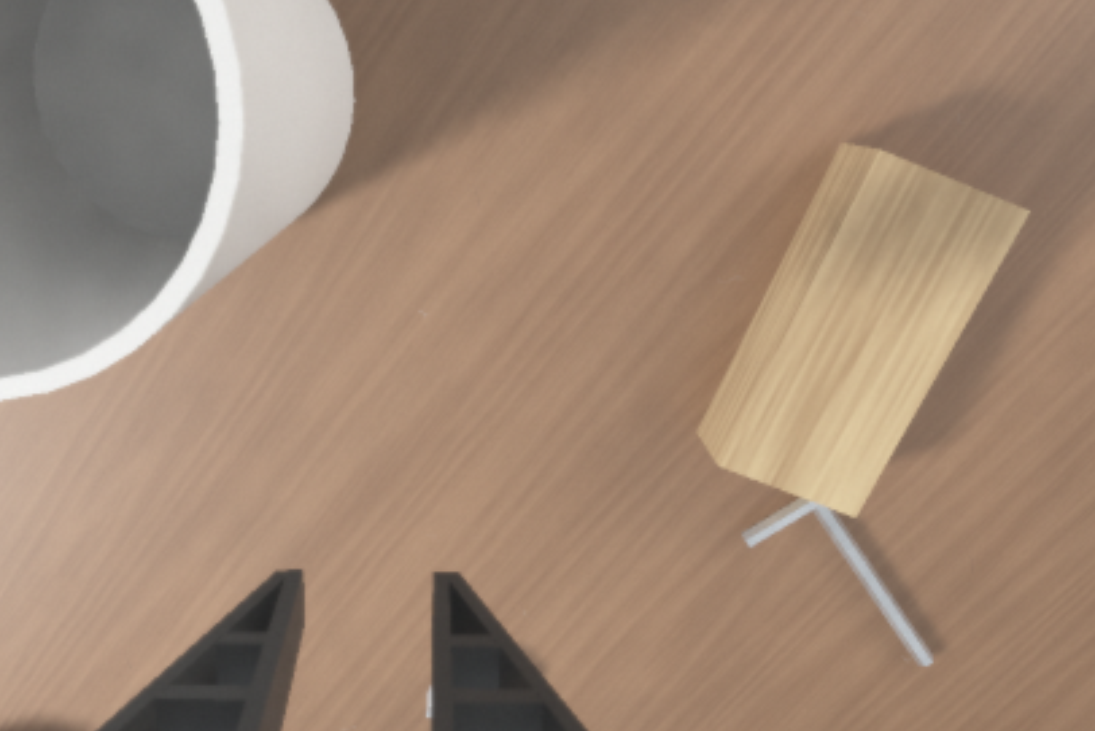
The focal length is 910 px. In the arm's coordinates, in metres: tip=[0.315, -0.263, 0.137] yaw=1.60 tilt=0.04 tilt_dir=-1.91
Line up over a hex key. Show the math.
Hex key: pixel (853, 562)
Spot straight below the gripper: (406, 404)
Gap right in the picture ≈ 0.121 m
Gap up in the picture ≈ -0.040 m
Picture right, in the arm's axes = (cos(yaw), sin(yaw)) = (cos(1.60), sin(1.60)) = (-0.029, 1.000)
Picture up, in the arm's axes = (-sin(yaw), cos(yaw)) = (-1.000, -0.029)
Move = gap right × picture right + gap up × picture up = 0.121 × (-0.029, 1.000) + (-0.040) × (-1.000, -0.029) = (0.036, 0.122) m
New position = tip + move = (0.315, -0.263) + (0.036, 0.122) = (0.351, -0.141) m
Distance to move = √(0.036² + 0.122²) = 0.127 m
Lined up already (within 0.02 m)? 0.127 ≥ 0.02, so no
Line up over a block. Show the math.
Block: pixel (856, 327)
Spot straight below the gripper: (406, 404)
Gap right in the picture ≈ 0.105 m
Gap up in the picture ≈ 0.030 m
Picture right, in the arm's axes = (cos(yaw), sin(yaw)) = (cos(1.60), sin(1.60)) = (-0.029, 1.000)
Picture up, in the arm's axes = (-sin(yaw), cos(yaw)) = (-1.000, -0.029)
Move = gap right × picture right + gap up × picture up = 0.105 × (-0.029, 1.000) + 0.030 × (-1.000, -0.029) = (-0.033, 0.104) m
New position = tip + move = (0.315, -0.263) + (-0.033, 0.104) = (0.282, -0.159) m
Distance to move = √((-0.033)² + 0.104²) = 0.109 m
Lined up already (within 0.02 m)? 0.109 ≥ 0.02, so no
